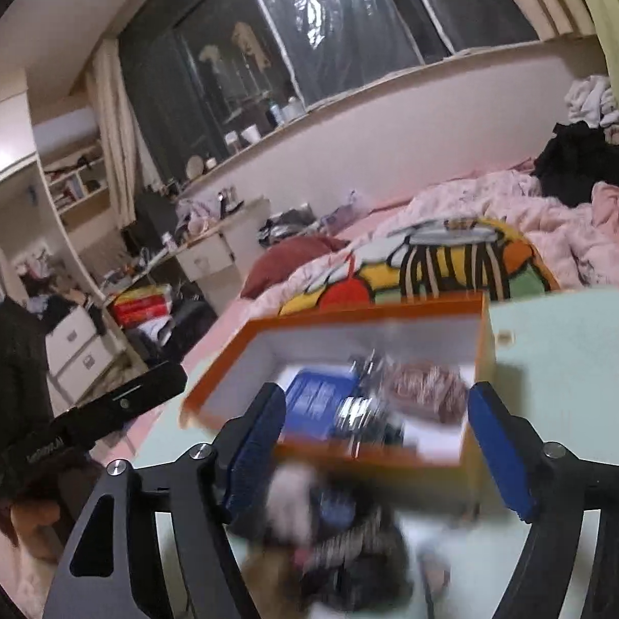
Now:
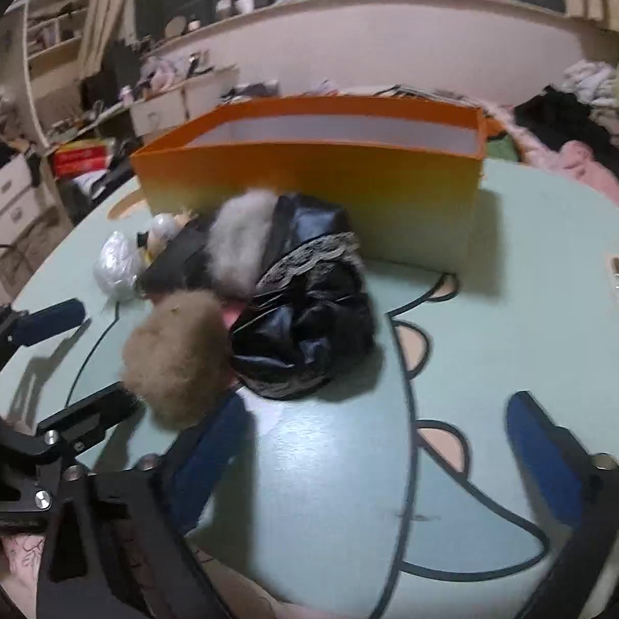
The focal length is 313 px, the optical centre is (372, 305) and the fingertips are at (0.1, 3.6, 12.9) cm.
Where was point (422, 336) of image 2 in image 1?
[442, 568]
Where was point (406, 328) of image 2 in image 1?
[430, 563]
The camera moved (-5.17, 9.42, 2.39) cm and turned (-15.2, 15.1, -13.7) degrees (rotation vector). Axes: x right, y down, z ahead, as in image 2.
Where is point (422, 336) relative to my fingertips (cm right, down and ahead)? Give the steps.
Same point in image 1: (442, 568)
Lens distortion: noticeable, but triangulation still works here
With the camera's turn undone = (442, 568) rotated by (15.2, -15.1, 13.7) degrees = (309, 449)
Shift in x = 309 - 422 = -113 px
Pixels from centre = 309 - 372 = -63 px
Depth = (focal length * move right - pixels from centre * move ahead) / shift = (313 * (-5.17) - (-63) * 2.39) / (-113) = (-1618.21 - (-150.57)) / (-113) = -1467.64 / (-113) = 13.0 cm
Right of the camera = (x - centre x) * depth / focal length = (422 - 372) * 13.0 / 313 = 2.1 cm
Down from the camera = (y - centre y) * depth / focal length = (336 - 305) * 13.0 / 313 = 1.3 cm
From the fingertips = (right, down, depth) - fingertips = (2.1, 1.3, 13.0) - (0.1, 3.6, 12.9) = (2.0, -2.3, 0.1) cm
Would closing now pinch that exact spot? no
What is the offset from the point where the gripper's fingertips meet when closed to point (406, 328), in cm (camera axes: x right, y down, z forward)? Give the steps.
Same point in image 1: (430, 563)
Lens distortion: too large to triangulate
Estimated depth ≈ 13.7 cm
Right of the camera = (x - centre x) * depth / focal length = (406 - 372) * 13.7 / 313 = 1.5 cm
Down from the camera = (y - centre y) * depth / focal length = (328 - 305) * 13.7 / 313 = 1.0 cm
From the fingertips = (right, down, depth) - fingertips = (1.5, 1.0, 13.7) - (0.1, 3.6, 12.9) = (1.4, -2.6, 0.8) cm
Would closing now pinch that exact spot? no
